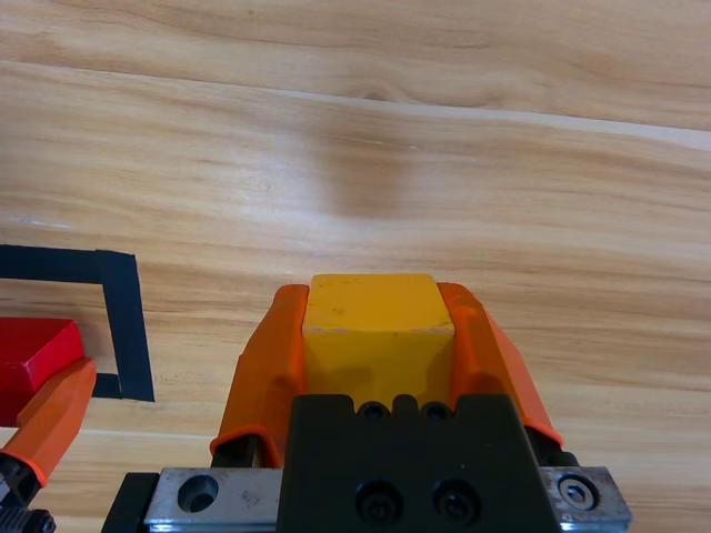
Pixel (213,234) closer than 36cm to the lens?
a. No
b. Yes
b.
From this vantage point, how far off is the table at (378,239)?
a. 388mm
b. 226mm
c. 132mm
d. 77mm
b.
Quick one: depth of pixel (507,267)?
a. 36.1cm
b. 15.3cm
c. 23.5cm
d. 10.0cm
c.
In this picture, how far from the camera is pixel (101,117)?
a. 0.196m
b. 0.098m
a.
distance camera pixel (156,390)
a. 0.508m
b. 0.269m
b.
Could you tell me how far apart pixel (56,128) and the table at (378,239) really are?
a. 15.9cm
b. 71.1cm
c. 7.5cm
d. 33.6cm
a.
